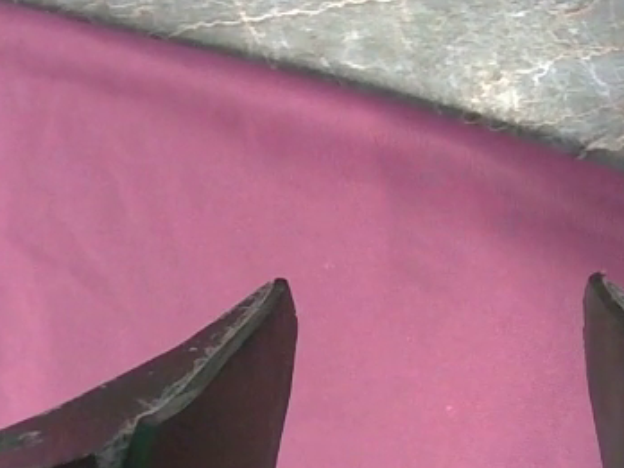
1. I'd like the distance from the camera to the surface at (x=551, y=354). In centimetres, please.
18.7
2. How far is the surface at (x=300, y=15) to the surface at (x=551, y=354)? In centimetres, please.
11.0
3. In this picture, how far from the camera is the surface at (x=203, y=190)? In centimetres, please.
24.0
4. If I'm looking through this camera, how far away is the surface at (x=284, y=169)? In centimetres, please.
22.1
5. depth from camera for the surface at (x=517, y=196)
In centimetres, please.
18.3
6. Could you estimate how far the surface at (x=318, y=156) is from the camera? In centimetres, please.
21.4
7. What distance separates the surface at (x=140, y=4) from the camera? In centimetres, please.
24.0
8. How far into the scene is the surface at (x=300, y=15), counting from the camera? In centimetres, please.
20.9
